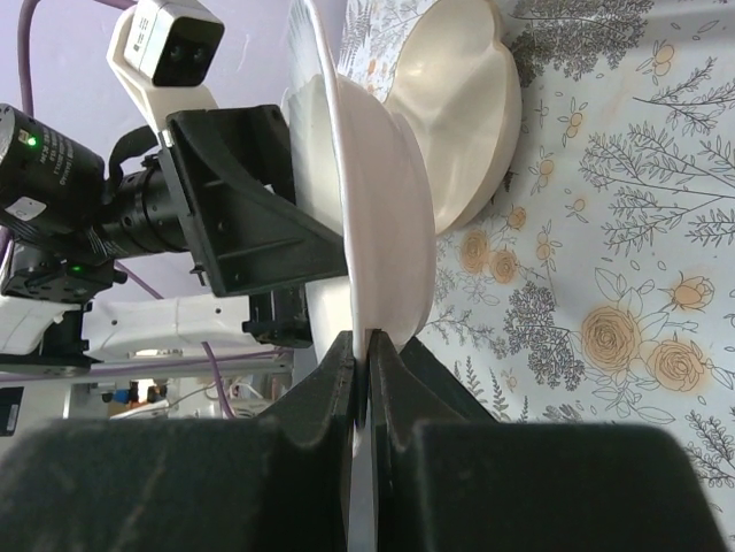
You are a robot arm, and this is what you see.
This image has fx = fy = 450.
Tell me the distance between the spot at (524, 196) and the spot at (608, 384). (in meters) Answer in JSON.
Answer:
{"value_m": 0.148}
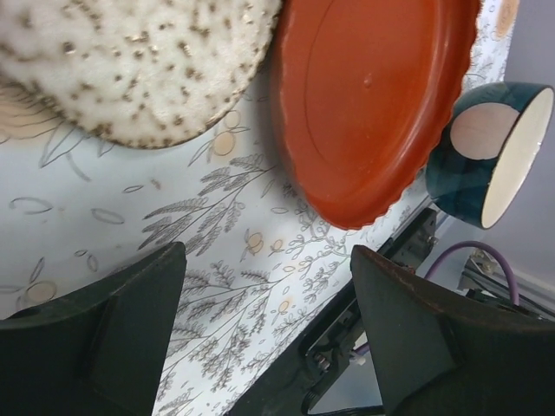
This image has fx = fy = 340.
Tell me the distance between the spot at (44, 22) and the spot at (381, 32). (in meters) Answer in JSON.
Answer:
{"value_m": 0.163}
